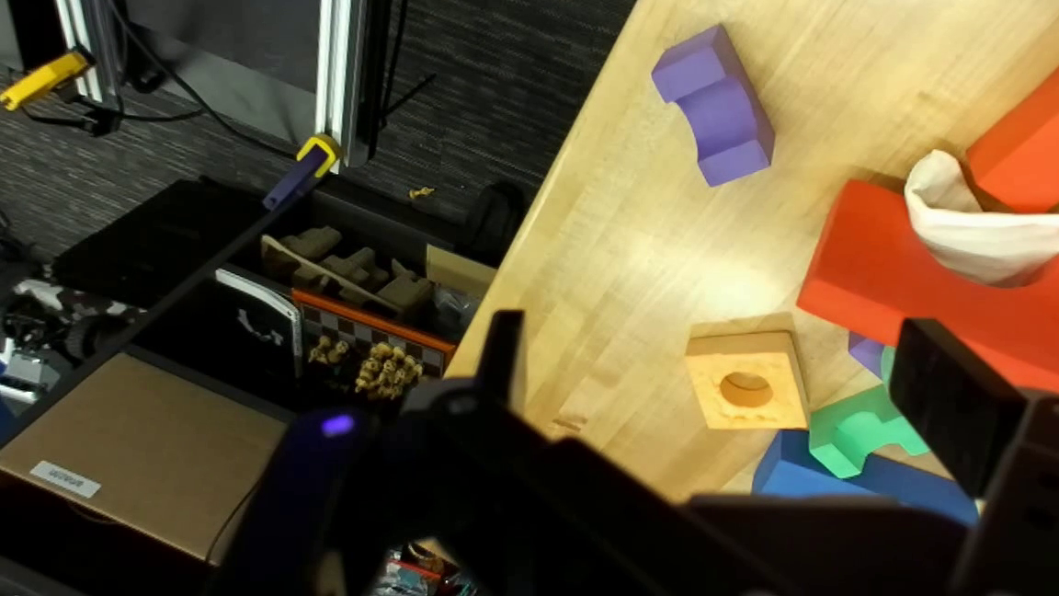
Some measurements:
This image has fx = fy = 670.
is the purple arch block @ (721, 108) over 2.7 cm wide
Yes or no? yes
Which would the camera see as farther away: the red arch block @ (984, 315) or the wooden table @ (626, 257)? Of the red arch block @ (984, 315) and the wooden table @ (626, 257), the one farther from the camera is the wooden table.
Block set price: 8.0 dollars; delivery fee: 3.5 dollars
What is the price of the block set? 8.0 dollars
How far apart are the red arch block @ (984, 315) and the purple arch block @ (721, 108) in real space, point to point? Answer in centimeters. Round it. The estimated distance from the purple arch block @ (721, 108) to the red arch block @ (984, 315) is 18 cm.
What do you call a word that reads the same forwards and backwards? A palindrome
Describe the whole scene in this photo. A black robot gripper reaches over a light wooden table with colourful blocks on it, and a white cloth lies on one of them. Beside the table, on a dark carpeted floor, are a cardboard box, a checkered board and other stored items. Metal frame posts with yellow clamps stand in the background.
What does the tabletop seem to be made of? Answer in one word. Wood
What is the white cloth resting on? A red block
